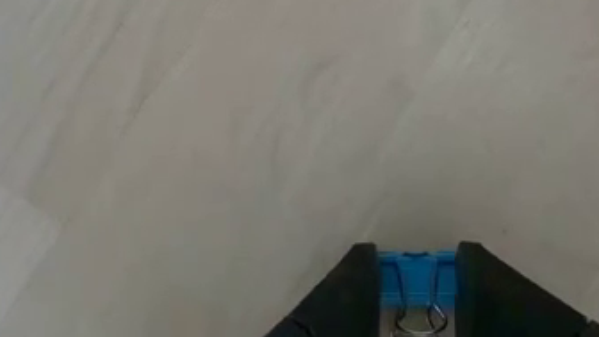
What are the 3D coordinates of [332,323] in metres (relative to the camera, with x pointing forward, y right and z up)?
(0.071, 0.004, -0.019)

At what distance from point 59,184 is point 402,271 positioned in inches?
2.62

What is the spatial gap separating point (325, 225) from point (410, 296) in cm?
2.0

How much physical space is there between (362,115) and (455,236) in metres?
0.03

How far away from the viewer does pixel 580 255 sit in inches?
3.83

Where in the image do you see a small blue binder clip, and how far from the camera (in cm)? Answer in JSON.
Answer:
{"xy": [416, 277], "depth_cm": 9.4}

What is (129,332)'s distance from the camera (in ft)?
0.35

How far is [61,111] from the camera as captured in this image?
0.12m

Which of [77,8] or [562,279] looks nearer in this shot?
[562,279]

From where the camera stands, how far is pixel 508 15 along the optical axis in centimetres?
10.7

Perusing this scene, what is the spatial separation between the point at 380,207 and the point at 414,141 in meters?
0.01

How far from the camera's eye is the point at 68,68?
0.385 ft

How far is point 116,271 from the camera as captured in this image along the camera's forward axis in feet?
0.36

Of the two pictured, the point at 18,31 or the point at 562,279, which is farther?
the point at 18,31

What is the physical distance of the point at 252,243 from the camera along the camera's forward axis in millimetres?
106

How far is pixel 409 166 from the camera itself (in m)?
0.10

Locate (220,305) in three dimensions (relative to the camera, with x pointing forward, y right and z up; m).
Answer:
(0.105, -0.014, -0.025)
